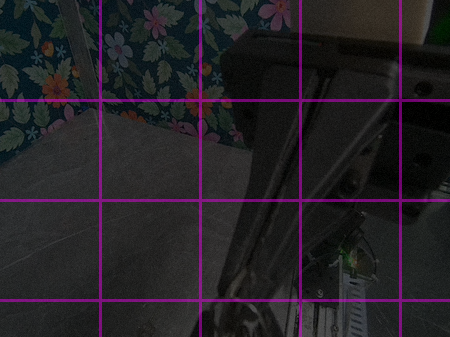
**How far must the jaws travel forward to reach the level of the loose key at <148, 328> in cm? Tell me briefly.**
19.6 centimeters or so.

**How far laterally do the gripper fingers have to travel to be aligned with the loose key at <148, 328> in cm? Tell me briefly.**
I'd say 13.3 centimeters left.

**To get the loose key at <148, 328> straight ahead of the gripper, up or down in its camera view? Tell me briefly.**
Down from the camera's view.

